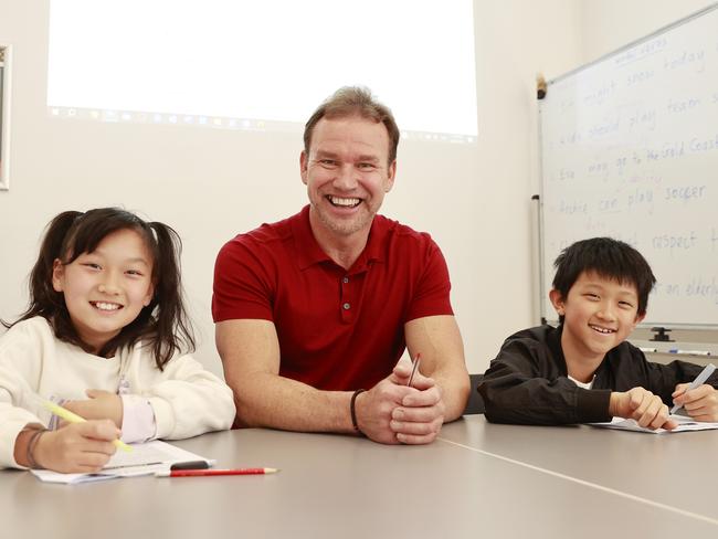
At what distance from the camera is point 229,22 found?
298 centimetres

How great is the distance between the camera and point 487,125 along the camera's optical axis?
138 inches

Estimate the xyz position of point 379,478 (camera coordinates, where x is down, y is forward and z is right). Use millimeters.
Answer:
(261, 934, 25)

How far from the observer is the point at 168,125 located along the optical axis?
290 centimetres

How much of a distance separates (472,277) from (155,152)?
4.92 feet

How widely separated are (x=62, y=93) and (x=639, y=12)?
8.02ft

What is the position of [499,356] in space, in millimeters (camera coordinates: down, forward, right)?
(186, 1605, 302)

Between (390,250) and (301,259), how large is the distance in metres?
0.23

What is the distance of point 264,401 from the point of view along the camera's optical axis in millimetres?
1425

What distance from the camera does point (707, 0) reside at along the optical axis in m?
2.90

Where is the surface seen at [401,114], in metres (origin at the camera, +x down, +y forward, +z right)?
(-0.68, 3.30, 0.19)

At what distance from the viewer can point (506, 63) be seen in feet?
11.7

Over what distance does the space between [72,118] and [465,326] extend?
73.3 inches

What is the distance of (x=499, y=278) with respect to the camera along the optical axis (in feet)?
11.5

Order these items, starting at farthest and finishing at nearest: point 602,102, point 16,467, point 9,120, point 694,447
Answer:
point 602,102, point 9,120, point 694,447, point 16,467

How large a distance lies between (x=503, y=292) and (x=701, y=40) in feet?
4.41

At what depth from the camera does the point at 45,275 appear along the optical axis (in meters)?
1.48

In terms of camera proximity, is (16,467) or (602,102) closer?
(16,467)

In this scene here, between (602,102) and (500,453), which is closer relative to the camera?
(500,453)

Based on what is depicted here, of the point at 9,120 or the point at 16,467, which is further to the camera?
the point at 9,120

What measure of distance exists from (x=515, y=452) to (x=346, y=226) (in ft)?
2.63

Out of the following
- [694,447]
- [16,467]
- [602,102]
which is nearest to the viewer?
[16,467]

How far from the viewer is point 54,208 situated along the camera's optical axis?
2.73 metres
